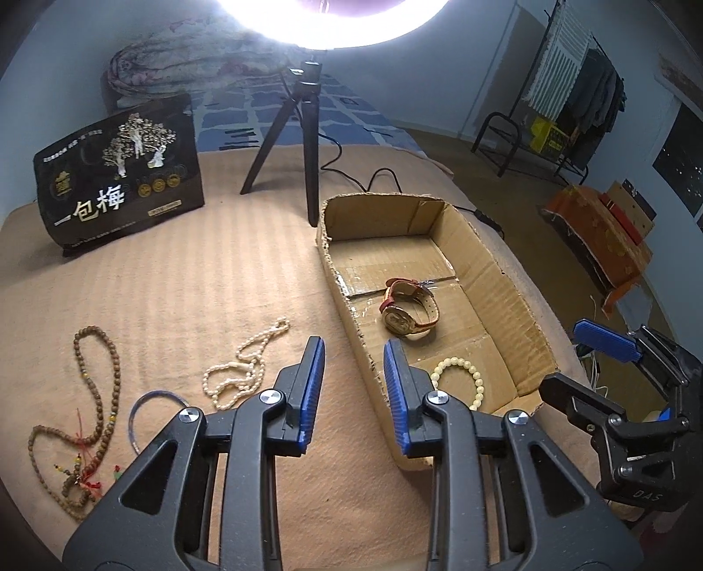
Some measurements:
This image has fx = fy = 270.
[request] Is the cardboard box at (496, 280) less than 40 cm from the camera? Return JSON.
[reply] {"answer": true}
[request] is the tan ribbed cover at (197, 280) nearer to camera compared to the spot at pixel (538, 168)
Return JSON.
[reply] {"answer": true}
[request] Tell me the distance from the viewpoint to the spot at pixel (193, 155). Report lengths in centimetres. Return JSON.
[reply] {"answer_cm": 26.3}
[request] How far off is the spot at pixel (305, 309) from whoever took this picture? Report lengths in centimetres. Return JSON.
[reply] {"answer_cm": 25.7}
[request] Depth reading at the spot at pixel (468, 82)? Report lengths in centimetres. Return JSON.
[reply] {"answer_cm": 145.2}
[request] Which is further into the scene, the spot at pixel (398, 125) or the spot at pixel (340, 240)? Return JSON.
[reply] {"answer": "spot at pixel (398, 125)"}
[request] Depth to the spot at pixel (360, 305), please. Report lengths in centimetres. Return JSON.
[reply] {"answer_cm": 26.8}
